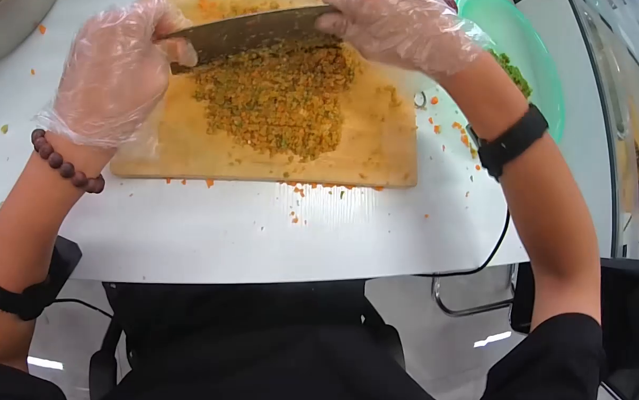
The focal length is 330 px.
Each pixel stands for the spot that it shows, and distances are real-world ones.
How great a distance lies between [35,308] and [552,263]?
44.9 centimetres

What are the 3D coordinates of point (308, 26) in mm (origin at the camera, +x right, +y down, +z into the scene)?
(-7, -158, 269)

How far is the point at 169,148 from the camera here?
0.274 metres

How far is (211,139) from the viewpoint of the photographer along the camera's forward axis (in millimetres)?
285

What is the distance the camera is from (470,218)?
1.292 ft

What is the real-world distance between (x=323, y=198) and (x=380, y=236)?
0.254ft

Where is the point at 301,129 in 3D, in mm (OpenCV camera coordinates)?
(-16, -67, 303)

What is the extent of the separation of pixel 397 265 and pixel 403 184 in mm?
93

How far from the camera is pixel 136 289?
0.399 m

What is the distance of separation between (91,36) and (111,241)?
0.641 ft

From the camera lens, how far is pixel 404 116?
347mm

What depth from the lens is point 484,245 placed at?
1.335 feet

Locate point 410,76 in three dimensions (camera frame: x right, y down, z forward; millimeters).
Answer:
(110, -146, 356)

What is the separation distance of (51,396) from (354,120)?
1.295 ft

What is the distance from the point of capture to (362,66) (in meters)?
0.335

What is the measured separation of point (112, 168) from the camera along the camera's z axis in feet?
0.848

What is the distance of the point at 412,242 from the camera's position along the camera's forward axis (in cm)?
36.5

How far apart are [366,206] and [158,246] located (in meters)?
0.216
